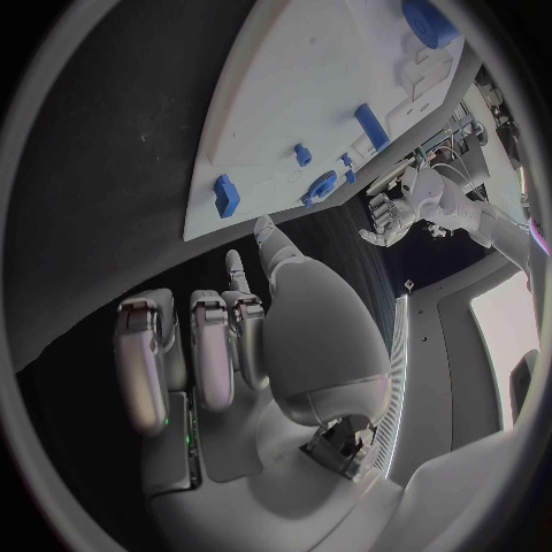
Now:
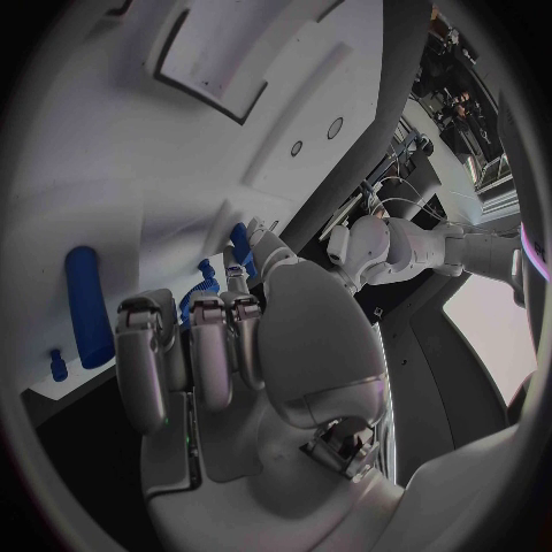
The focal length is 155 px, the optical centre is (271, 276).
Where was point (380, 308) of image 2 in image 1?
[411, 282]
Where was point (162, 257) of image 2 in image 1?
[349, 135]
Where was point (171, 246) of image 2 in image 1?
[354, 132]
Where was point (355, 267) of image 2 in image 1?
[418, 199]
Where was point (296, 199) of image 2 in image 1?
[392, 138]
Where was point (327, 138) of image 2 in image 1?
[418, 110]
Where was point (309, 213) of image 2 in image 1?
[385, 154]
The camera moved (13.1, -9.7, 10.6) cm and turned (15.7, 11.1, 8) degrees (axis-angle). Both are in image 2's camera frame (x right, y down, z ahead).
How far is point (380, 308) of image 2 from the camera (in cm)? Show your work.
Same point in image 1: (411, 282)
Lens distortion: too large to triangulate
Depth ≈ 284.8 cm
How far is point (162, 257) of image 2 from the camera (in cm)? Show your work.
Same point in image 1: (349, 135)
Lens distortion: too large to triangulate
Depth ≈ 10.0 cm
